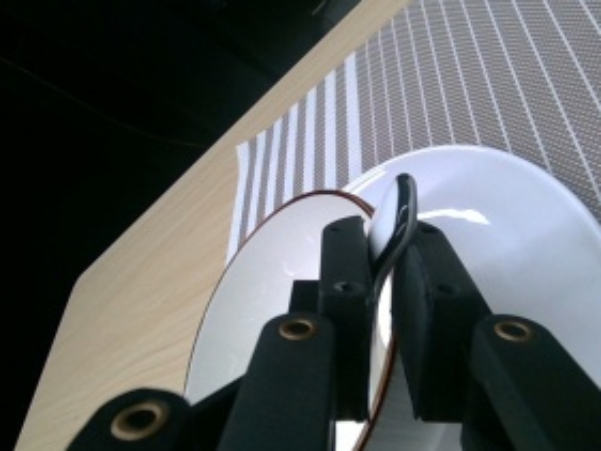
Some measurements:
What's the range from the camera to the thin spoon handle at (398, 225)?
Options: 0.057 m | 0.253 m | 0.093 m | 0.154 m
0.093 m
Find the distance between the surface at (356, 45) and the camera.
Options: 1.040 m | 0.359 m | 0.611 m | 1.770 m
0.359 m
Ranking the surface at (580, 272) and the surface at (338, 263) by distance from the camera, which comes out farther?
Options: the surface at (580, 272) | the surface at (338, 263)
the surface at (580, 272)
nearer the camera? the surface at (452, 7) or the surface at (274, 221)
Options: the surface at (274, 221) | the surface at (452, 7)
the surface at (274, 221)
Could you check if the surface at (176, 11) is closer to the camera than 0.64 m?
Options: Yes | No
No
In this photo, does the surface at (294, 71) lie less than 0.27 m from the point the shot was taken from?
Options: Yes | No
No
